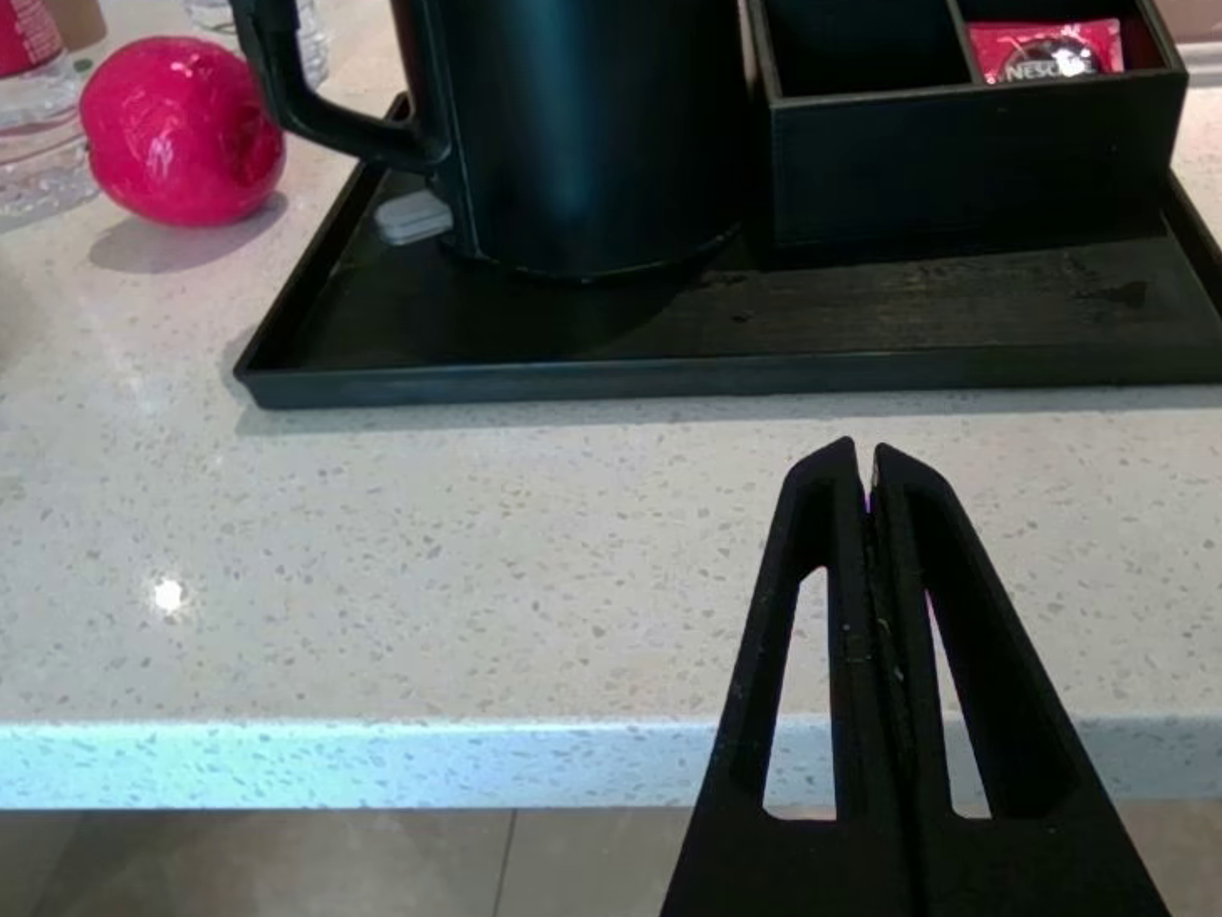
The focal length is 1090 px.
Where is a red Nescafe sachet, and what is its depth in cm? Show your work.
Position in the image: (1026, 49)
Edges: (977, 53), (1122, 49)
Size in the image = sqrt((1122 - 977)^2 + (53 - 49)^2) = 145 px
Physical size: about 6.2 cm
Depth = focal length * physical size / size in the image = 1090 * 6.2 / 145 = 46.6 cm
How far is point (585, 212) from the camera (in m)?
0.415
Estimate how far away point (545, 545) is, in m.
0.336
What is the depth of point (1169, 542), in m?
0.327
